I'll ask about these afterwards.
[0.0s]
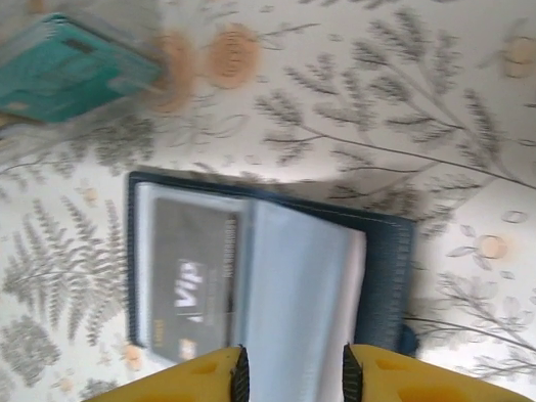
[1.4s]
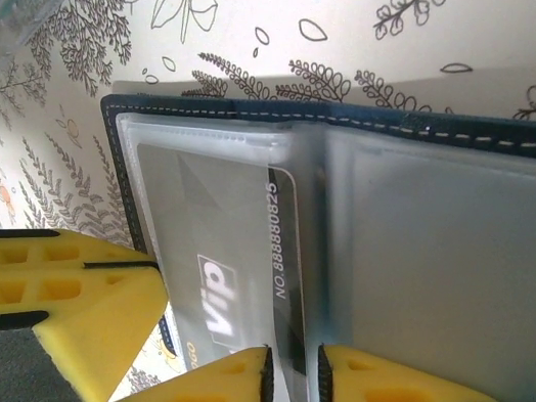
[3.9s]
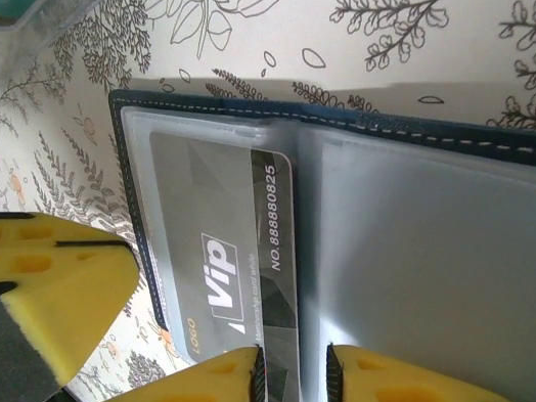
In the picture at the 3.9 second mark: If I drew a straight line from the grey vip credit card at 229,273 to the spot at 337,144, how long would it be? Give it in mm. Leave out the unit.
53
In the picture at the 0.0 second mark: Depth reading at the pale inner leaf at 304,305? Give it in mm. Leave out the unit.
153
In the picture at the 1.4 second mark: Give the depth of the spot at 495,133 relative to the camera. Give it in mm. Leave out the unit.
61
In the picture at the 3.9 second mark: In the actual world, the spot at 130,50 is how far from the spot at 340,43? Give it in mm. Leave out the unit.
83
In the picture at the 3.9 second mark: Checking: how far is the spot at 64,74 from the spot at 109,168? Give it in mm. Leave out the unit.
44
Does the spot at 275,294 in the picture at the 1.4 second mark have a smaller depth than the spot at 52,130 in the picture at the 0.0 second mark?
yes
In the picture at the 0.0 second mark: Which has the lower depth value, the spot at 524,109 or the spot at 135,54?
spot at 524,109
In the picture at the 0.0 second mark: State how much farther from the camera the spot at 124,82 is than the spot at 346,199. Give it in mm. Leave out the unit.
28
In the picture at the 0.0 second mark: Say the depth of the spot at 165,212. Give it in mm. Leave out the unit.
208
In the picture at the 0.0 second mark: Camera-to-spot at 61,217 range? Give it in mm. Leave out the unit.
267
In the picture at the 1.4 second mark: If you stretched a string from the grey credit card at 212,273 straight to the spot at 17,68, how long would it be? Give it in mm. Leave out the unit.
138
